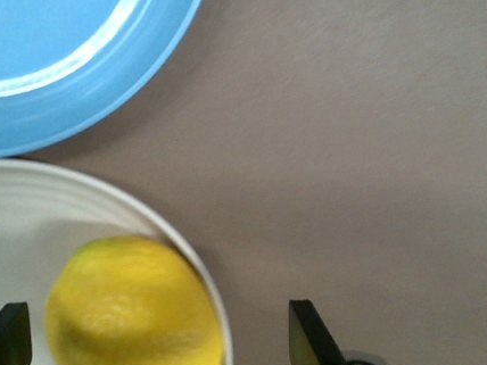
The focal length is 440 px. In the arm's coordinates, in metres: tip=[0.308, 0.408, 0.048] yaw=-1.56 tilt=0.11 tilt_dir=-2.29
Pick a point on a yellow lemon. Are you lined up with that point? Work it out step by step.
Yellow lemon: pixel (134, 333)
Where the gripper would land: (159, 291)
Gap right in the picture ≈ -0.010 m
Gap up in the picture ≈ -0.013 m
Picture right, in the arm's axes = (cos(yaw), sin(yaw)) = (cos(-1.56), sin(-1.56)) = (0.011, -1.000)
Picture up, in the arm's axes = (-sin(yaw), cos(yaw)) = (1.000, 0.011)
Move = gap right * picture right + gap up * picture up = -0.010 * (0.011, -1.000) + (-0.013) * (1.000, 0.011) = (-0.013, 0.010) m
New position = tip + move = (0.308, 0.408) + (-0.013, 0.010) = (0.295, 0.418) m
Distance to move = sqrt((-0.013)^2 + 0.010^2) = 0.016 m
Lined up (within 0.02 m)? 0.016 < 0.02, so yes
